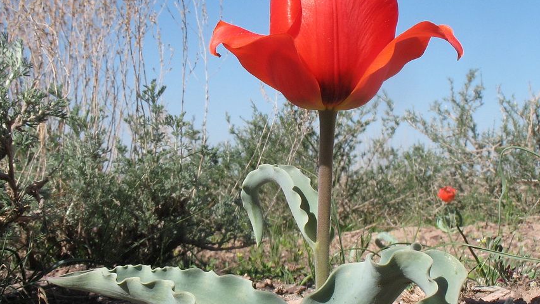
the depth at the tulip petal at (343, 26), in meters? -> It's 0.316 m away.
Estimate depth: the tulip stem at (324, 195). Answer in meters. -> The tulip stem at (324, 195) sits about 0.334 m away.
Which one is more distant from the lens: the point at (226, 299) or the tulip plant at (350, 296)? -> The point at (226, 299) sits farther back.
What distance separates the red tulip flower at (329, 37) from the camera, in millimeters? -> Depth: 317 mm.
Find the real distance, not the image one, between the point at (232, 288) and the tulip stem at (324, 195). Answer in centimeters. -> I'd say 6.7 cm.
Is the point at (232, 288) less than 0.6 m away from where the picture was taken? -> yes
